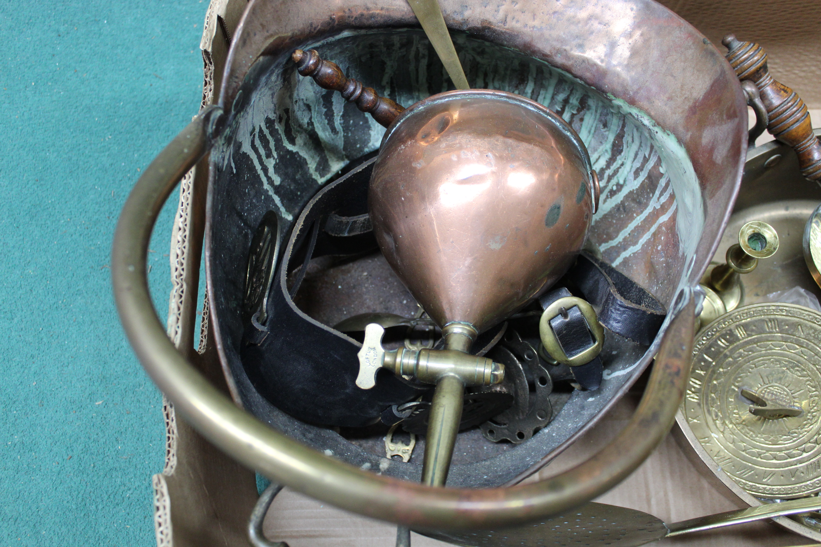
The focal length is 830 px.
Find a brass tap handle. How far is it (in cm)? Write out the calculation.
Position in the image: (422, 362)
Opposite edges: (358, 354), (504, 372)
Apparent size = √((504 − 358)² + (372 − 354)²) = 147 px
Actual size ≈ 8.6 cm
Distance from the camera = focal length × actual size ÷ apparent size = 830 × 8.6 ÷ 147 = 48.6 cm
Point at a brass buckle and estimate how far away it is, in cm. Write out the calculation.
Position in the image: (554, 341)
Opposite edges: (556, 300), (585, 364)
Apparent size = √((585 − 556)² + (364 − 300)²) = 70 px
Actual size ≈ 4.9 cm
Distance from the camera = focal length × actual size ÷ apparent size = 830 × 4.9 ÷ 70 = 58.1 cm
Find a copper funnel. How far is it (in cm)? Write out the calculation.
Position in the image: (480, 203)
Opposite edges: (452, 321), (506, 93)
Apparent size = √((506 − 452)² + (321 − 93)²) = 234 px
Actual size ≈ 15.1 cm
Distance from the camera = focal length × actual size ÷ apparent size = 830 × 15.1 ÷ 234 = 53.6 cm
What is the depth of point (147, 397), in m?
0.771
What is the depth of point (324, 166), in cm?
72.9
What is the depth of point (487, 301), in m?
0.530
